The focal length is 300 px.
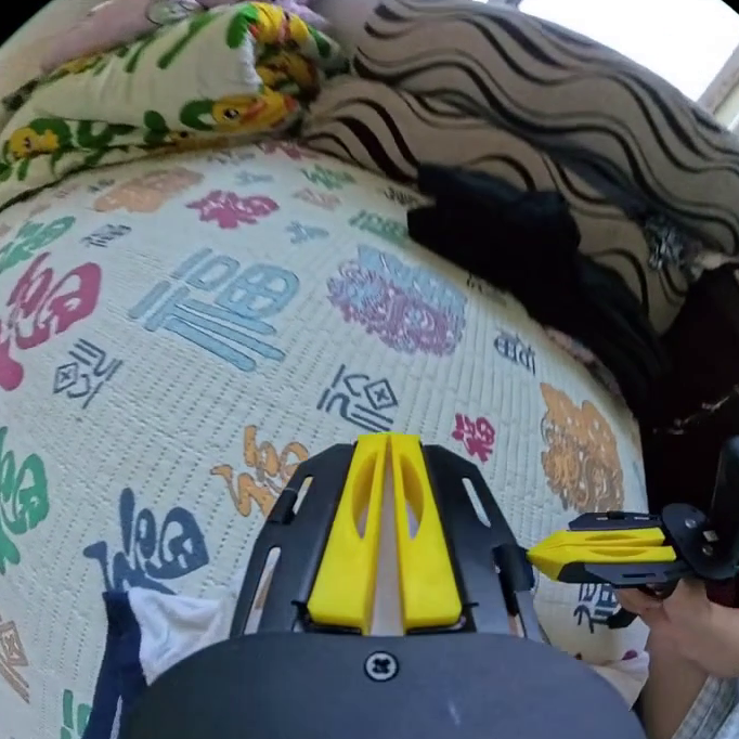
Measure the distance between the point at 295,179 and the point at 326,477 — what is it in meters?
0.540

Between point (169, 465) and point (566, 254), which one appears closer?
point (169, 465)

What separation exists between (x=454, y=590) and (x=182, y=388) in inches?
8.79

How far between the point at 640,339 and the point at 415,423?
388 millimetres

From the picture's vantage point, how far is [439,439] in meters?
0.244

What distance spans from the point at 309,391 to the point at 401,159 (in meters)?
0.563

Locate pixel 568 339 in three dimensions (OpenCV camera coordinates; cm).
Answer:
(29.8, -5.6, 40.4)

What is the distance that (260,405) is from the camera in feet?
0.710

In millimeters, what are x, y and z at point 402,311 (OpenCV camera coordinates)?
(35, -63, 326)

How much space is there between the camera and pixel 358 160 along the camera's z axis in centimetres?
57.6

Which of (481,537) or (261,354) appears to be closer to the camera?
(481,537)

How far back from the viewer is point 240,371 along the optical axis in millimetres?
229

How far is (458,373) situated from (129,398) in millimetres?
290

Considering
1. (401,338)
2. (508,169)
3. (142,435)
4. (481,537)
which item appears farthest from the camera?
(508,169)

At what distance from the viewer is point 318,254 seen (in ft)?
1.139

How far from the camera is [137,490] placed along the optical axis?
0.155 meters

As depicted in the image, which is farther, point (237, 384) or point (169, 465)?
point (237, 384)

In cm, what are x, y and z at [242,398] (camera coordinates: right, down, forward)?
(-9.5, 1.9, 21.6)

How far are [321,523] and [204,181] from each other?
1.791 feet

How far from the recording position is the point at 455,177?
0.372m

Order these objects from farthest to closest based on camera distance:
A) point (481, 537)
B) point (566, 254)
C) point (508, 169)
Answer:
point (508, 169) > point (566, 254) > point (481, 537)

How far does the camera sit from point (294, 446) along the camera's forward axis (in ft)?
0.671

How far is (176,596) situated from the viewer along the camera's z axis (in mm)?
125
